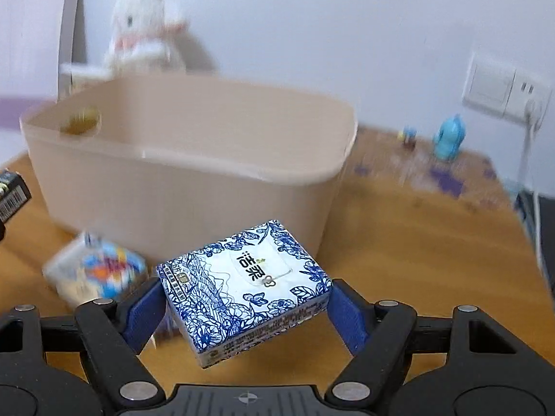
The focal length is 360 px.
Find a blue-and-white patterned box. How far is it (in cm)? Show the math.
Location: (240, 290)
Edge pixels: (175, 319), (311, 257)
Apparent size = √((311 - 175)² + (319 - 257)²) = 149 px
Real size ≈ 5.7 cm
Distance = focal length × real size / apparent size = 360 × 5.7 / 149 = 13.8 cm
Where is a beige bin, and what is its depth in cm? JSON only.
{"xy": [186, 162], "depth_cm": 22.3}
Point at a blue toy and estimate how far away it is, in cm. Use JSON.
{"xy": [451, 133], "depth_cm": 50.2}
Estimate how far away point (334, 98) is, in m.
0.36
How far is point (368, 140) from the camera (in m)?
0.56
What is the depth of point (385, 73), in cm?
56.0
